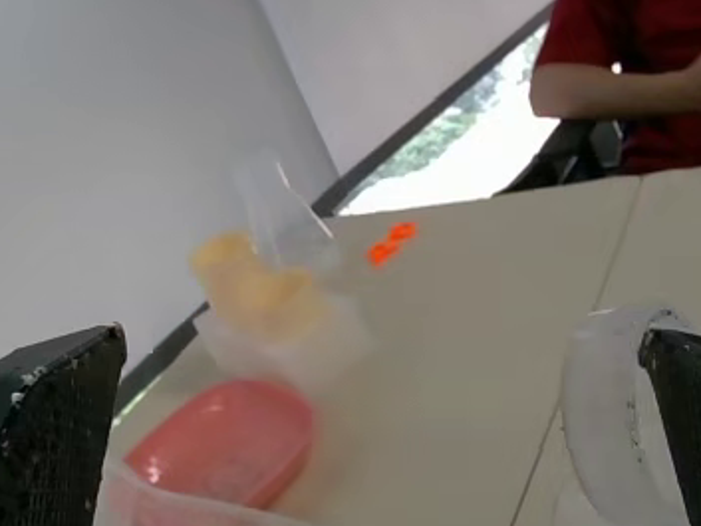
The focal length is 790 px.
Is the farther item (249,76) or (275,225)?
(249,76)

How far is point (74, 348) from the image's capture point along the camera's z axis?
0.087 m

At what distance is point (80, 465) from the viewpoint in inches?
3.24

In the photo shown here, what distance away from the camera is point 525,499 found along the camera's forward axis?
1.395 feet

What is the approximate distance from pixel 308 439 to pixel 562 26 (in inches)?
33.98

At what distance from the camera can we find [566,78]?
3.684 ft

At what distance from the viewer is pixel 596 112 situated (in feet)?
3.606

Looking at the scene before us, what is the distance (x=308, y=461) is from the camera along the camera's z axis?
522 mm

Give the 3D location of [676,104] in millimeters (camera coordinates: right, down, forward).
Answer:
(411, -201, 1014)

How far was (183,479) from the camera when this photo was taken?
19.97 inches

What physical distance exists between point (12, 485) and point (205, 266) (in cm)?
54.5

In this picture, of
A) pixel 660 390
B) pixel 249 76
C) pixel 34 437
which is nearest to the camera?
pixel 34 437

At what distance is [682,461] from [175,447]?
0.476m

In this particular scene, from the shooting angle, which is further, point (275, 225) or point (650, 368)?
point (275, 225)

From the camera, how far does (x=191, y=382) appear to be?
0.653m

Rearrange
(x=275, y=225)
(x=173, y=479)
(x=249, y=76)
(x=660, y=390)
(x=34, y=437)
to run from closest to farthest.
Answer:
(x=34, y=437) < (x=660, y=390) < (x=173, y=479) < (x=275, y=225) < (x=249, y=76)

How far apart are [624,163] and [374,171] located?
1.153 ft

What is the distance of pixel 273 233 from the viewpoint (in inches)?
28.63

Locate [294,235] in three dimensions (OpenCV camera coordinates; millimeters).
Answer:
(-53, -25, 737)

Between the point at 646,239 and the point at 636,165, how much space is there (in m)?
0.485

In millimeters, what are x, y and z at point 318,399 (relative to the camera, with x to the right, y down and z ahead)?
(-24, 101, 569)

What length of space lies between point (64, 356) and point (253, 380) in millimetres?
487

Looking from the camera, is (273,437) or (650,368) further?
(273,437)
